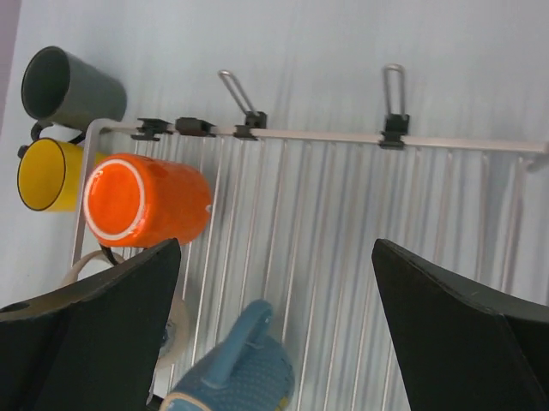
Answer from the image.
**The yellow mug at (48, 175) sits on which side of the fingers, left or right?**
Left

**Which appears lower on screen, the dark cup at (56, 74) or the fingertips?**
The fingertips

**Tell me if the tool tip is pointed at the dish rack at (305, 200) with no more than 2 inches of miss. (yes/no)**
No

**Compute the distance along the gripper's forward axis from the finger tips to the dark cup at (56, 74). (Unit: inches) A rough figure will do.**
13 inches

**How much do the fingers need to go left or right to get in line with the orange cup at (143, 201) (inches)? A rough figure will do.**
4 inches to the left

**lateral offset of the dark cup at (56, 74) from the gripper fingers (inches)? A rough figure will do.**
11 inches to the left

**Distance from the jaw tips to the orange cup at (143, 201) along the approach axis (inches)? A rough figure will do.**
4 inches

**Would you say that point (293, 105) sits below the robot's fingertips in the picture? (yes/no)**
No

